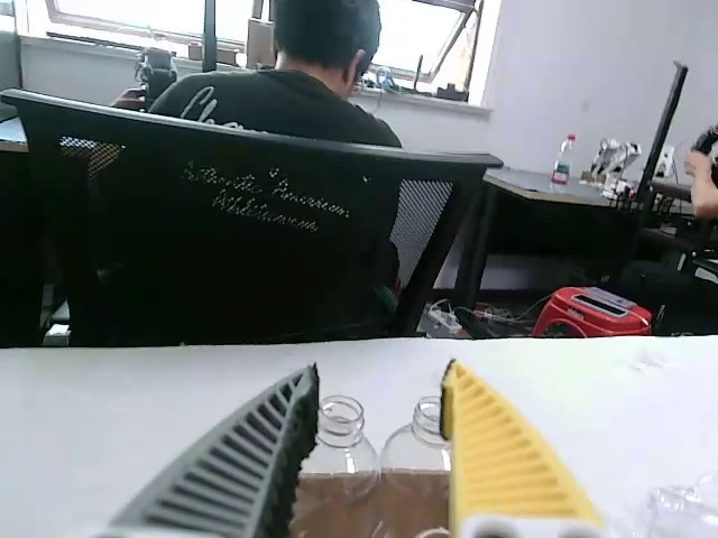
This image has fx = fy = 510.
Which of these two is further from the camera: the desk seen at x=560, y=186, pixel x=543, y=467?
The desk seen at x=560, y=186
Which of these two is further from the camera: pixel x=557, y=184, pixel x=531, y=294?
Pixel x=531, y=294
Which of these two is further from the camera: pixel x=390, y=324, pixel x=404, y=79?
Pixel x=404, y=79
Which of these two is further from the camera: pixel x=358, y=497, pixel x=248, y=354?
Pixel x=248, y=354
